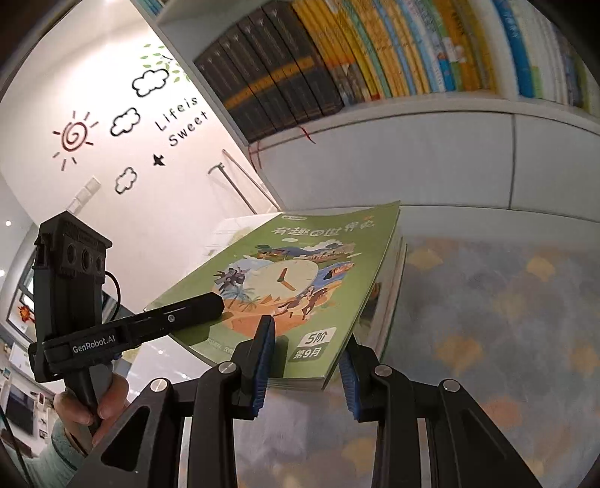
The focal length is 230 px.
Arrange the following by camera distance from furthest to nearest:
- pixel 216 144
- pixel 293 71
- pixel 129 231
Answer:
pixel 216 144 → pixel 129 231 → pixel 293 71

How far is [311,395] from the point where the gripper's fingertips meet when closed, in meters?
0.151

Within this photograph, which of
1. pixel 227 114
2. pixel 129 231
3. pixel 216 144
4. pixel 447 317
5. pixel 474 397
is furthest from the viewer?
pixel 216 144

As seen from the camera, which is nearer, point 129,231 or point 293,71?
point 293,71

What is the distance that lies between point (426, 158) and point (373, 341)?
0.284m

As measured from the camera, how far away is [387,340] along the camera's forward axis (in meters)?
0.236

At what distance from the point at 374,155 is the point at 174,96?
1.536m

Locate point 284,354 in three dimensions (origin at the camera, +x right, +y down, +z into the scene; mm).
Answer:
(-9, 46, 111)

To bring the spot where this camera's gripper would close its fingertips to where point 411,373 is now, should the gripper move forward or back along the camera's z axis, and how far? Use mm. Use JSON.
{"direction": "forward", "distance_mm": 69}

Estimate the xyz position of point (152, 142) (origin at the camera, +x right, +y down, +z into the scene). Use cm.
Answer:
(-92.8, -75.0, 105.6)

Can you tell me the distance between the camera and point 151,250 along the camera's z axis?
117.4 cm

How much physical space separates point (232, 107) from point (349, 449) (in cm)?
56.5

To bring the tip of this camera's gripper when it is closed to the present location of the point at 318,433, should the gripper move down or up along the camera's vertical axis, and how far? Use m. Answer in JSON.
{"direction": "down", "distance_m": 0.142}

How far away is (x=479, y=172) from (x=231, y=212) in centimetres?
154.3

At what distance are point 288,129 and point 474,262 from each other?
365 mm

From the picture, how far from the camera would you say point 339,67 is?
10.43 inches

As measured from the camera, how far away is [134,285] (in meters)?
1.117

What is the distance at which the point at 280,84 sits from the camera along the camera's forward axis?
298 mm

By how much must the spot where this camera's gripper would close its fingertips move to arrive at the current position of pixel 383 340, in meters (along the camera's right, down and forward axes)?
(0.088, 0.047, 0.105)

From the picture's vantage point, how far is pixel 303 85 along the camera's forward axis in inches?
11.34

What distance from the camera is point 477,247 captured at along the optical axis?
9.75 inches

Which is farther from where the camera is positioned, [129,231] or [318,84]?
[129,231]

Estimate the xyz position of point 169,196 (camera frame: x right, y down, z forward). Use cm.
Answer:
(-82.7, -42.4, 122.6)

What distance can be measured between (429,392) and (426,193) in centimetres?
37.1

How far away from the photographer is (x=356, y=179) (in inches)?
15.60

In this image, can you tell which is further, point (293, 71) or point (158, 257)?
point (158, 257)

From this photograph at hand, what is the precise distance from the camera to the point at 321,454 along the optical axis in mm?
180
